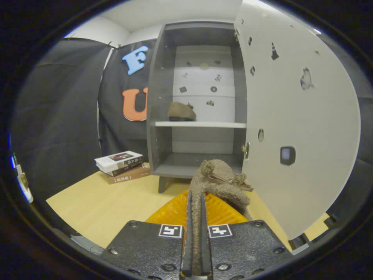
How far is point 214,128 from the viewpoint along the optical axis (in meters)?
0.641

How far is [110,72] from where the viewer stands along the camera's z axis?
88.2 cm

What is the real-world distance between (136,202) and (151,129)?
32.9cm

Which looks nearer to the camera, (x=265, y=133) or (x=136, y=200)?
(x=265, y=133)

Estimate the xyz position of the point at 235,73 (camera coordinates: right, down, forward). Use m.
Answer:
(0.262, -0.436, 0.584)

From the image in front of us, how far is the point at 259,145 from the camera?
0.971ft

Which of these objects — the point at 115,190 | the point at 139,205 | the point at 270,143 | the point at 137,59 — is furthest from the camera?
the point at 137,59

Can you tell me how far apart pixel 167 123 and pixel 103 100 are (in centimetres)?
89.5

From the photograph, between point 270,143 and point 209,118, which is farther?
point 209,118

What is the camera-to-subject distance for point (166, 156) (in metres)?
0.589

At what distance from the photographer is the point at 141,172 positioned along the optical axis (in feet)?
2.116

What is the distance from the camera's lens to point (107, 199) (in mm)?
395

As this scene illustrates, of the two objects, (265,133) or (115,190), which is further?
(115,190)

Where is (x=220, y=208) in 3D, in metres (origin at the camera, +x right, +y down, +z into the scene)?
(0.030, 0.072, 0.096)

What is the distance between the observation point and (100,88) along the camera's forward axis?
2.934ft

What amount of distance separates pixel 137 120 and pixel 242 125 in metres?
0.764

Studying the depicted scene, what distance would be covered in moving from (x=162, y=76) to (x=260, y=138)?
0.483m

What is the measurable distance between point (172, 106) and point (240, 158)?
1.199ft

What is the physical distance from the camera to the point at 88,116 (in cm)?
83.8

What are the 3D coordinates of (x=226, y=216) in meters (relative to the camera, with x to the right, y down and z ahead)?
(0.031, 0.072, 0.083)

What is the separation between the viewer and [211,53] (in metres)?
0.615

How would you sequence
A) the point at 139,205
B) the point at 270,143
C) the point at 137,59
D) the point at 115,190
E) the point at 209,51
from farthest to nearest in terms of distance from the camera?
the point at 137,59 > the point at 209,51 > the point at 115,190 > the point at 139,205 > the point at 270,143

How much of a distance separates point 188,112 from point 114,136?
779mm
